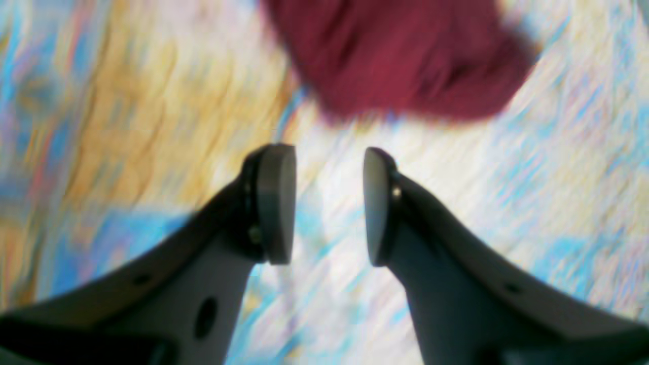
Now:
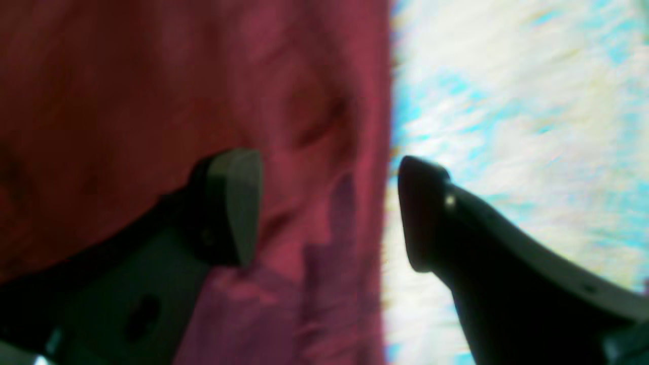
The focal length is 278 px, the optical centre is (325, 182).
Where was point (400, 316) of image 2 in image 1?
hidden
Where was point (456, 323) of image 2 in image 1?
hidden
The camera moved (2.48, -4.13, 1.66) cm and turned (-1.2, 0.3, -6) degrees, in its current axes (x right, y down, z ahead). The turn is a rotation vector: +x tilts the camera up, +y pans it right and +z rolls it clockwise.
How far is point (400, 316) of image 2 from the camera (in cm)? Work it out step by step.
Match in image 1: hidden, so can't triangulate
Depth by eye ≈ 20.6 cm
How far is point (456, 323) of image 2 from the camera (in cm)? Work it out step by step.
Match in image 1: hidden, so can't triangulate
Depth by eye ≈ 22.9 cm
